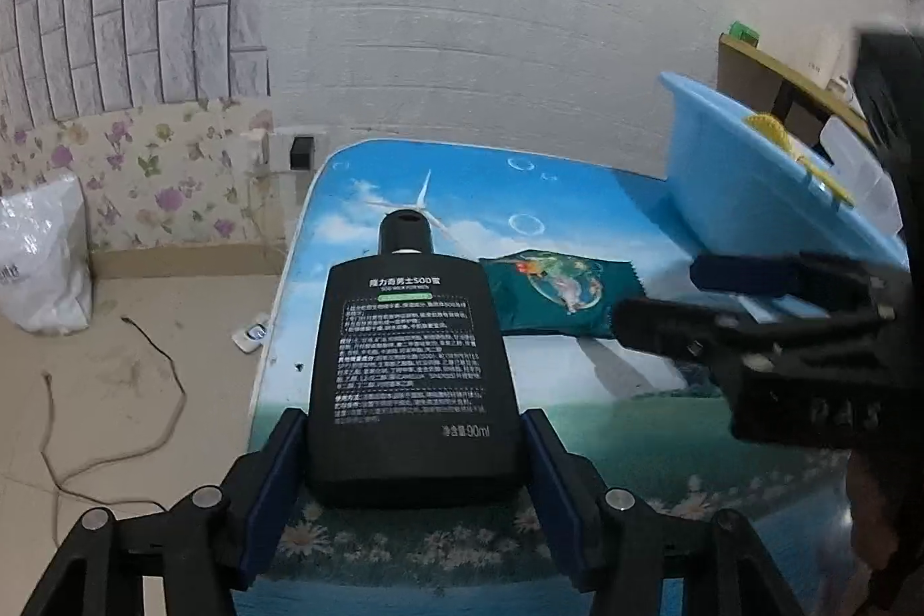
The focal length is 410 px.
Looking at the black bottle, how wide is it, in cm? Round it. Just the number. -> 6
